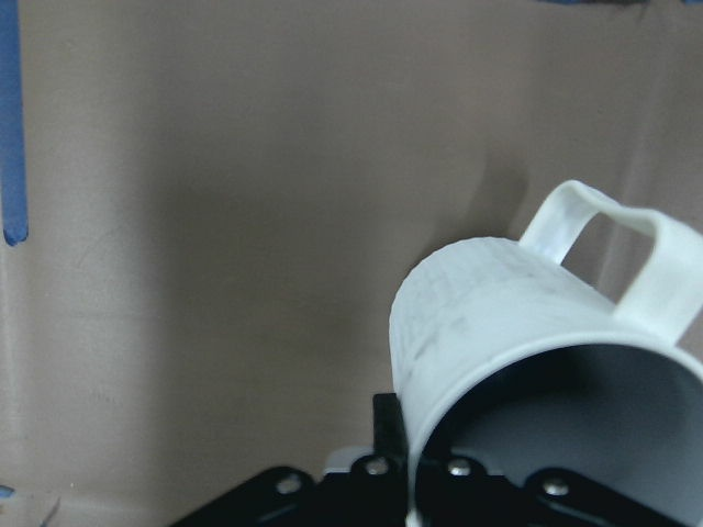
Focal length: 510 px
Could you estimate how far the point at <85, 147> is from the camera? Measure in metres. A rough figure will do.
0.20 m.
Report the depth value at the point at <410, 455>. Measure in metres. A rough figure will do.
0.12 m.
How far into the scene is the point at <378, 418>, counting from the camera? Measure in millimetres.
134 mm.
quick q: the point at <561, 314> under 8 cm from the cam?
Nope.
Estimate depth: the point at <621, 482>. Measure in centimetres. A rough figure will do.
17 cm.
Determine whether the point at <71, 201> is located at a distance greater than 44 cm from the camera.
Nope.
